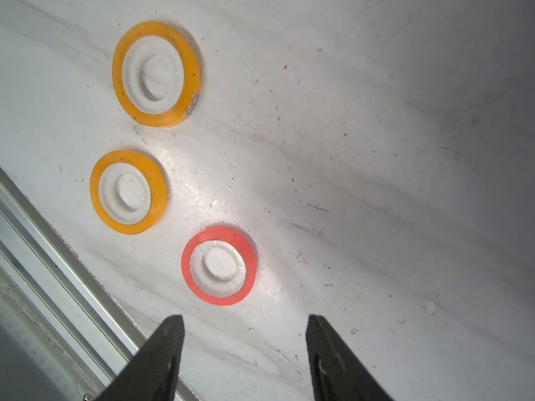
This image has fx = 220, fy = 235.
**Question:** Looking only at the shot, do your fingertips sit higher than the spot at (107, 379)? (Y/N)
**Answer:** Y

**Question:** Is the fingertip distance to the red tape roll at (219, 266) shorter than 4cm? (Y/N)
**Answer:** N

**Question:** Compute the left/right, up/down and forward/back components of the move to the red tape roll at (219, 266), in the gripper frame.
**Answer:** 2.0cm left, 2.2cm down and 6.0cm forward

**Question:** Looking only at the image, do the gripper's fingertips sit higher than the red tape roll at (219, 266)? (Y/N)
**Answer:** N

